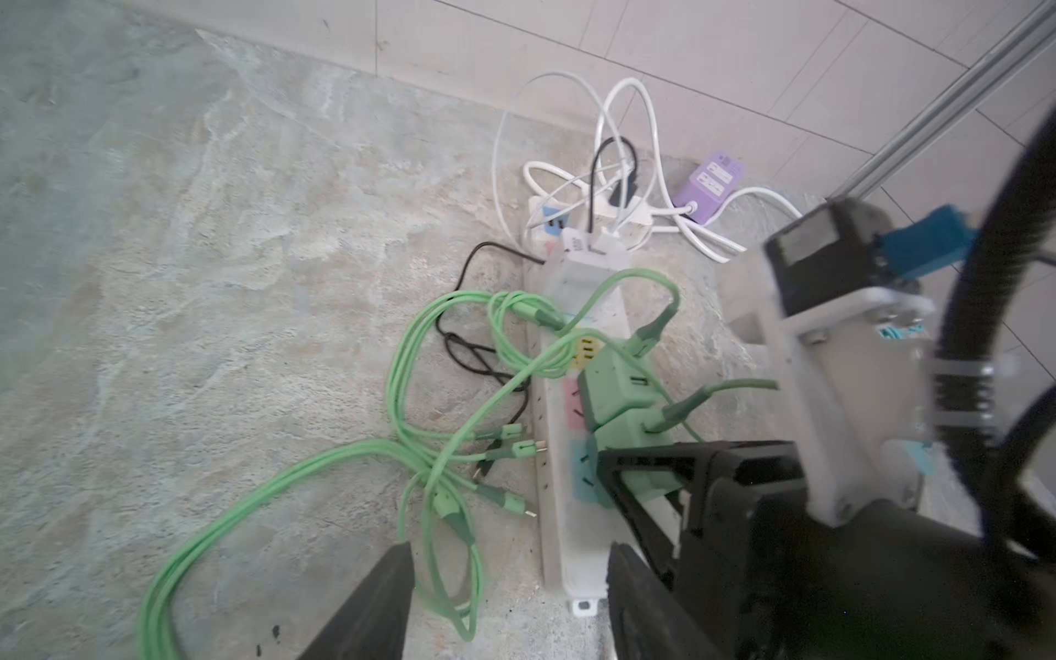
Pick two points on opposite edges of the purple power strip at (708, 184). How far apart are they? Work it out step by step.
Real span ≈ 5.1 cm
Edges: (693, 172), (725, 198)
Span in the image = √((725 − 693)² + (198 − 172)²) = 41 px
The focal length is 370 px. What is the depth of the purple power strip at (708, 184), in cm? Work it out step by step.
Distance from the camera = focal length × real span ÷ span in the image = 370 × 5.1 ÷ 41 = 46.0 cm
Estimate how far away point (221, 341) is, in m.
0.229
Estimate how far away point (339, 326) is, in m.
0.257
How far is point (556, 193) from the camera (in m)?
0.412
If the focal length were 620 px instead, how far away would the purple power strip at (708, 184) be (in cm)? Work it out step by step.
Distance from the camera = focal length × real span ÷ span in the image = 620 × 5.1 ÷ 41 = 77.1 cm
